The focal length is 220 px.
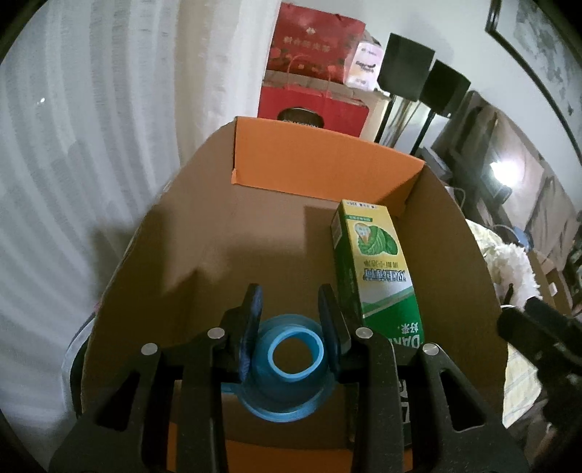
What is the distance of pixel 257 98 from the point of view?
39.1 centimetres

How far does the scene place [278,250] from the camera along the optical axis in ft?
0.76

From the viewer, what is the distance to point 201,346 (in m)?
0.07

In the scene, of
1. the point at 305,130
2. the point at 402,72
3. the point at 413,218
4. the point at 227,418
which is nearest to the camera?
the point at 227,418

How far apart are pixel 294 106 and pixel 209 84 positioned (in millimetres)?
342

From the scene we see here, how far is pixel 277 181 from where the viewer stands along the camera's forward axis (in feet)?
0.92

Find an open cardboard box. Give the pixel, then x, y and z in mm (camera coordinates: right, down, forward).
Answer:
(218, 237), at (-73, 2, 227)

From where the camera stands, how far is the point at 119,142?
205 mm

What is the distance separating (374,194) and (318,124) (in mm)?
341

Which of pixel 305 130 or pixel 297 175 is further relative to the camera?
pixel 297 175

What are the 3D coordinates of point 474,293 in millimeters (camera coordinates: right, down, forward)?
(164, 52, 143)

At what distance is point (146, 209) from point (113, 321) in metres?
0.27

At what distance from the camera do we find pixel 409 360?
0.201 feet

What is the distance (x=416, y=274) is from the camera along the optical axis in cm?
22.9

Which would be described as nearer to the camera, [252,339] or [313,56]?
[252,339]

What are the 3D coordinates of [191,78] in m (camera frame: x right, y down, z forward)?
(-0.112, -0.179, 0.194)

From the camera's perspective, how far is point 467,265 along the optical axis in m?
0.16

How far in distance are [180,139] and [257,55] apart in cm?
21.7
